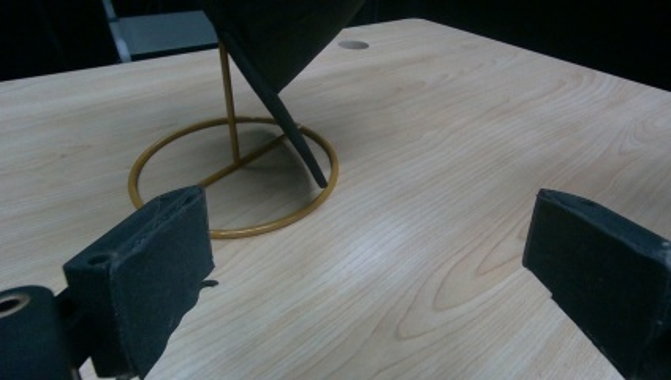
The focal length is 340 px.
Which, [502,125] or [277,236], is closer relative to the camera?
[277,236]

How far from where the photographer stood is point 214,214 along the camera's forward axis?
0.234 meters

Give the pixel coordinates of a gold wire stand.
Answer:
(233, 170)

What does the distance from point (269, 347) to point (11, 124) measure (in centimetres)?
33.6

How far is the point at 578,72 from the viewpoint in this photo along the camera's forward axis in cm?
50.7

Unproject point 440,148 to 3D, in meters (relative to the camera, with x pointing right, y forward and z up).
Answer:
(0.097, 0.316, 0.039)

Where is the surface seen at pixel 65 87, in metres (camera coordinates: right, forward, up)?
(-0.302, 0.381, 0.115)

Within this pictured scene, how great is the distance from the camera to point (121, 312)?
0.063m

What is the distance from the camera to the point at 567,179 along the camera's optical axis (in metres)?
0.286

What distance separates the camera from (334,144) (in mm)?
311

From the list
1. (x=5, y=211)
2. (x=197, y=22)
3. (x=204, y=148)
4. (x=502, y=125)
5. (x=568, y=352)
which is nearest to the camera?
(x=568, y=352)

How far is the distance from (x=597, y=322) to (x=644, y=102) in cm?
50.4

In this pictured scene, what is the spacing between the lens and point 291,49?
0.205 metres

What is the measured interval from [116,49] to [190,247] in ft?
5.703

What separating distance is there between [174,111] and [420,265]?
286 millimetres

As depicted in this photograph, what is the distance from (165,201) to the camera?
84mm

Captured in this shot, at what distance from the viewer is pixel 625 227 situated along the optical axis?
0.069 metres

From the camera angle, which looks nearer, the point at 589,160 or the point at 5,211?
the point at 5,211
